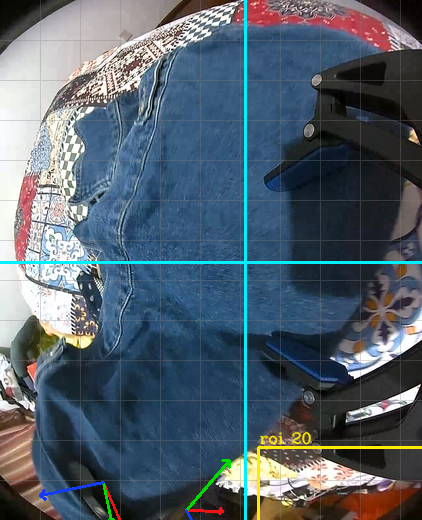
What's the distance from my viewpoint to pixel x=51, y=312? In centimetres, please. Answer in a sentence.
Its depth is about 33.1 centimetres.
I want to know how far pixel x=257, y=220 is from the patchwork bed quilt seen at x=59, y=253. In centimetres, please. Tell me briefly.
About 41.8 centimetres.
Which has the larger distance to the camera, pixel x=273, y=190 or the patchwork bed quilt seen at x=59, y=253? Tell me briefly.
the patchwork bed quilt seen at x=59, y=253
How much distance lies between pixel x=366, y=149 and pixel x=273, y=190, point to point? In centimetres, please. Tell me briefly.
Roughly 6.5 centimetres.
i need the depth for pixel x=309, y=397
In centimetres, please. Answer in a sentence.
Its depth is about 6.4 centimetres.
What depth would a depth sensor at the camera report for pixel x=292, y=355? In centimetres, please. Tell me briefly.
8.1 centimetres or so.
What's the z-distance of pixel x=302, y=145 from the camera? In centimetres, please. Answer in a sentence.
I'd say 6.9 centimetres.
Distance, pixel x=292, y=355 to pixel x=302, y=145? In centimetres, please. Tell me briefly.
~9.4 centimetres
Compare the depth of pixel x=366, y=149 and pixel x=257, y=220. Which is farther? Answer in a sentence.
I think pixel x=257, y=220.
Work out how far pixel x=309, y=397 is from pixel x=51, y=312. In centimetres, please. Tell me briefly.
About 48.8 centimetres.
